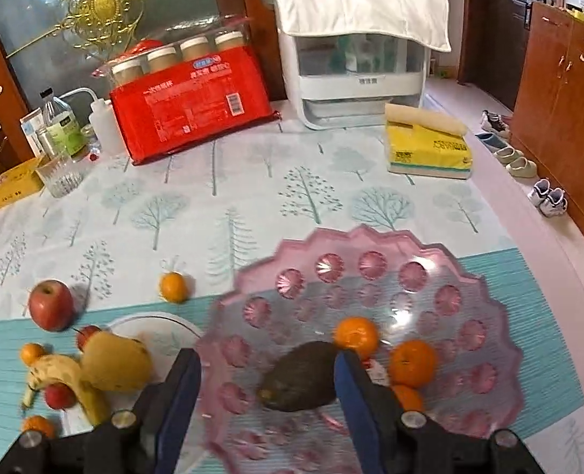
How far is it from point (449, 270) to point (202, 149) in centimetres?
47.5

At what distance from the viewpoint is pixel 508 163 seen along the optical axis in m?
1.679

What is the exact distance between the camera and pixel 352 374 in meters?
0.098

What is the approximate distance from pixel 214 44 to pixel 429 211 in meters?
0.475

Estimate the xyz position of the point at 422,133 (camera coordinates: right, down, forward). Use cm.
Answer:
(19.9, -16.0, 45.8)

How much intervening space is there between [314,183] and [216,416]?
0.357m

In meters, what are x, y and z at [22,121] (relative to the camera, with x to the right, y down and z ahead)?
(-0.669, -0.318, 0.588)

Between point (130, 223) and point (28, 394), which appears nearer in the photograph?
point (28, 394)

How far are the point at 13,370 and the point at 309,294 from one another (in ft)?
1.341

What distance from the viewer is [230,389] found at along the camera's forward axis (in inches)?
9.54

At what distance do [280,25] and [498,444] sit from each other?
1.763 ft

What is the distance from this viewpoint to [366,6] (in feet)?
1.357

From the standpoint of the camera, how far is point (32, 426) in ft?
0.725

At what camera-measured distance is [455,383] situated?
248 mm

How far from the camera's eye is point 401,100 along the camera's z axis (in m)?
0.553

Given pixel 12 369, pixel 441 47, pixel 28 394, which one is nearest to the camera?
pixel 28 394

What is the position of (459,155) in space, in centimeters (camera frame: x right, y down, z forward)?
(25.5, -12.8, 44.5)

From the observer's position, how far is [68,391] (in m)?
0.267

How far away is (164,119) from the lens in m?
0.536

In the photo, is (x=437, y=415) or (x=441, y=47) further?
(x=441, y=47)

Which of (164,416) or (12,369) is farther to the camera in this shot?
(12,369)

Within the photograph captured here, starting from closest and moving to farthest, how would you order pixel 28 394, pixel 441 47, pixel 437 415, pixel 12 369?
pixel 437 415 < pixel 28 394 < pixel 12 369 < pixel 441 47

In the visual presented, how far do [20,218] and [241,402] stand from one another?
0.639m
